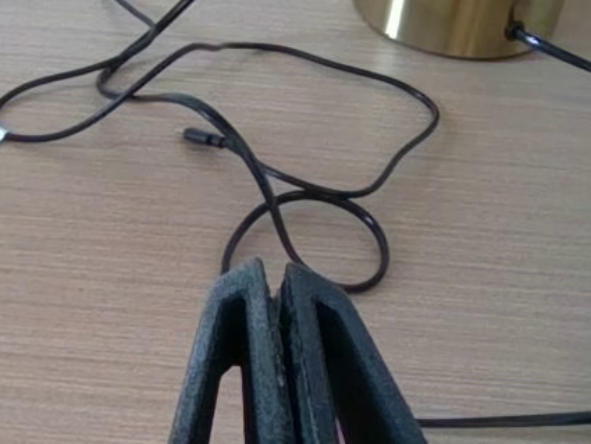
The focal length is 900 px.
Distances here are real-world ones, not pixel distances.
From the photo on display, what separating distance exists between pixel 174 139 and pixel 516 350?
0.612 feet

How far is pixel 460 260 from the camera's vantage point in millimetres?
396

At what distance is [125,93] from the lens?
44.5cm

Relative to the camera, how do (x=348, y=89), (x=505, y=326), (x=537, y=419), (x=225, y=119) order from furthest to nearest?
(x=348, y=89)
(x=225, y=119)
(x=505, y=326)
(x=537, y=419)

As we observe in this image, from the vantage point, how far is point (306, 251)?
0.39 metres

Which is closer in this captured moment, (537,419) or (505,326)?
(537,419)

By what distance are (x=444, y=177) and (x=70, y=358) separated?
201 mm

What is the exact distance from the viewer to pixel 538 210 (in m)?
0.43

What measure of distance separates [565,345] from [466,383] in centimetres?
4.9

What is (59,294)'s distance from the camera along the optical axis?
0.35 meters

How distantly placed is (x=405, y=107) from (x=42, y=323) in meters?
0.23

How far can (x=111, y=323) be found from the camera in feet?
1.13

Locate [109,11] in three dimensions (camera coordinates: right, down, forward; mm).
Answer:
(-107, -118, 514)

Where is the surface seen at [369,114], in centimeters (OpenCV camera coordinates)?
(3.6, -5.3, 46.7)

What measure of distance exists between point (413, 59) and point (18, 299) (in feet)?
0.87

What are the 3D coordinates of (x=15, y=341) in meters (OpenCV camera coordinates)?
(-0.107, 0.046, 0.332)

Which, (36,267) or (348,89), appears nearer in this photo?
(36,267)

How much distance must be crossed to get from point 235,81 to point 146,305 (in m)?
0.16

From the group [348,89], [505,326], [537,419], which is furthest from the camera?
[348,89]

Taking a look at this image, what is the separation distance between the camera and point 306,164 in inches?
16.99

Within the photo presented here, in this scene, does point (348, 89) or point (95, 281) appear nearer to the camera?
point (95, 281)

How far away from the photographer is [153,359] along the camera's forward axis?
335 millimetres

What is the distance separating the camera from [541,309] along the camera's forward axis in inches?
15.00
